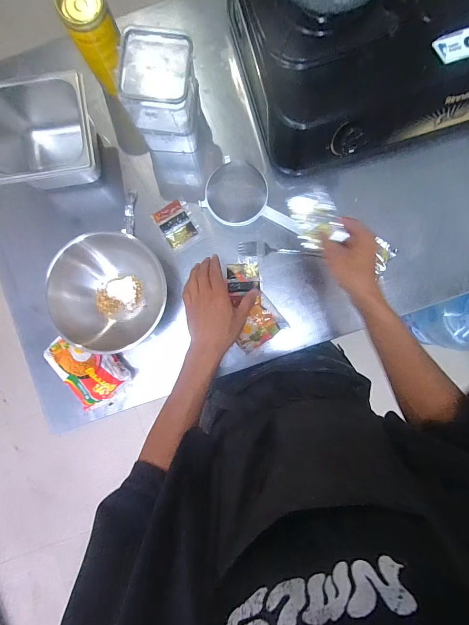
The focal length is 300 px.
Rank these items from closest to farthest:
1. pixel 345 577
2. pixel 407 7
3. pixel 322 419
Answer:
1. pixel 345 577
2. pixel 322 419
3. pixel 407 7

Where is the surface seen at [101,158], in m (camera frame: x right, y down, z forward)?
(-0.254, -0.293, 0.576)

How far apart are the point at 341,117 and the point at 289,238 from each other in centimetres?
20.0

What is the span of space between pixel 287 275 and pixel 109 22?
48.4 cm

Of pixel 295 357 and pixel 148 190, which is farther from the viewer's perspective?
pixel 148 190

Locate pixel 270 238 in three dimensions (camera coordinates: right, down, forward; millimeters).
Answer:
(66, -135, 553)

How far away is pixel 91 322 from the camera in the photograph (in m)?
0.516

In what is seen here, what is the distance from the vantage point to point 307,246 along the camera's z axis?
0.544 metres

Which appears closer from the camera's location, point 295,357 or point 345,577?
point 345,577

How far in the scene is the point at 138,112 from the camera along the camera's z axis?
18.47 inches

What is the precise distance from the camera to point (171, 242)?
55.9 cm

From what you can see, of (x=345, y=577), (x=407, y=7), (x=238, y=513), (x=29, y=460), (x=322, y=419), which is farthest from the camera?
(x=29, y=460)

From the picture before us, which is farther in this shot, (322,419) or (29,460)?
(29,460)

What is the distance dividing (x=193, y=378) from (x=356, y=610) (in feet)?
0.900

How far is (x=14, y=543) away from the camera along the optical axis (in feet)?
4.945

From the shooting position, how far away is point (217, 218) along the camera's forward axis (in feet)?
1.821

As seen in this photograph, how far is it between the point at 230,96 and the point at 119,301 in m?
0.444

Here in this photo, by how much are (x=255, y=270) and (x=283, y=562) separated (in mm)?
390

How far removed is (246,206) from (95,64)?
1.113 ft

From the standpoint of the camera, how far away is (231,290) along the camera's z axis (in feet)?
1.690

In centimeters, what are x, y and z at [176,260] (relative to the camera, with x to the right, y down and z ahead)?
(-10.8, -9.6, 56.3)

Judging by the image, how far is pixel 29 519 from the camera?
1535 millimetres

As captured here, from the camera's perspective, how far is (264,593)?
18.2 centimetres
